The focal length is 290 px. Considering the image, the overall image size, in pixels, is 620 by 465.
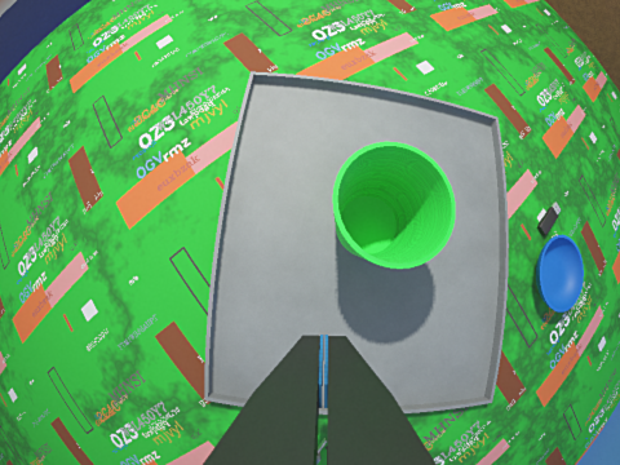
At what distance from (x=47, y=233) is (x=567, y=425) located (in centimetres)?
68.0

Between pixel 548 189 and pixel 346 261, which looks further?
pixel 548 189

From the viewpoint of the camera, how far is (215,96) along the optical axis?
0.26 metres

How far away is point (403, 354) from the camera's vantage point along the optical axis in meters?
0.23

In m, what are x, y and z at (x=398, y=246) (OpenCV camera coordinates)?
(0.068, 0.011, 0.221)

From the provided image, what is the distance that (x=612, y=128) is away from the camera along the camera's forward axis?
0.30 meters

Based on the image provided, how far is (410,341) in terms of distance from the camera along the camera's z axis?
23.3 cm

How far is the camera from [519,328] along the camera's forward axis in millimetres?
241

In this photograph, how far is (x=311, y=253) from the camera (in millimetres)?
242

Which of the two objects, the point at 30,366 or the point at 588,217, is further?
the point at 588,217

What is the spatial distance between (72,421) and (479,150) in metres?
0.54

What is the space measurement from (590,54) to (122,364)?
0.92m

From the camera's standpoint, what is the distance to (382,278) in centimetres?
24.1

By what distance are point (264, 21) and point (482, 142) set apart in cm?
28.5

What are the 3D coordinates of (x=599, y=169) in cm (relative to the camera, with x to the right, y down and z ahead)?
(43.2, -9.5, 28.0)

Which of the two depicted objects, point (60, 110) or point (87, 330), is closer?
point (87, 330)

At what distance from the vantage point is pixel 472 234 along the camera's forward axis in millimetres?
250

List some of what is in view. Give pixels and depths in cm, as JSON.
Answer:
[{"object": "USB stick", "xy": [548, 220], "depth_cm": 25.2}, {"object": "bowl", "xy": [559, 273], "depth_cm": 24.8}, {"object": "cup", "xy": [393, 206], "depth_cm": 24.0}, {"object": "tray", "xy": [337, 291], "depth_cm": 23.8}]
